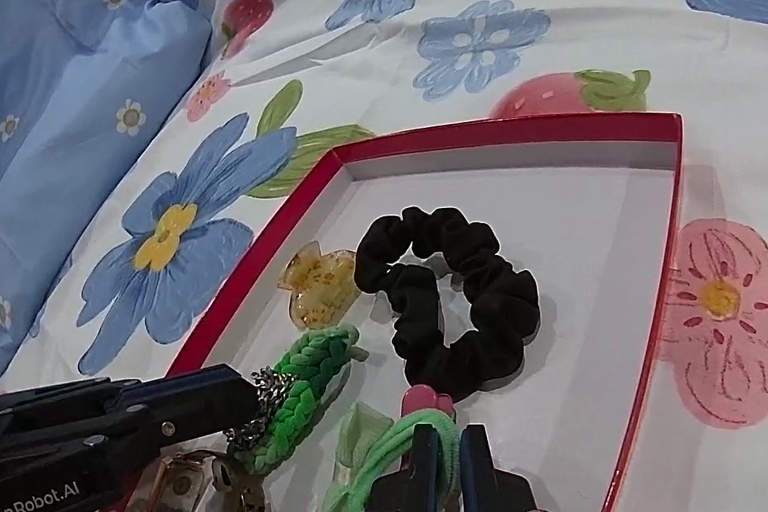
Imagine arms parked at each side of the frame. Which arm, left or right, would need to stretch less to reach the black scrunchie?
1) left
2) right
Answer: 2
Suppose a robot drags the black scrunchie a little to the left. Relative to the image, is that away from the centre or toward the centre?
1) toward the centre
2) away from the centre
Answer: 1
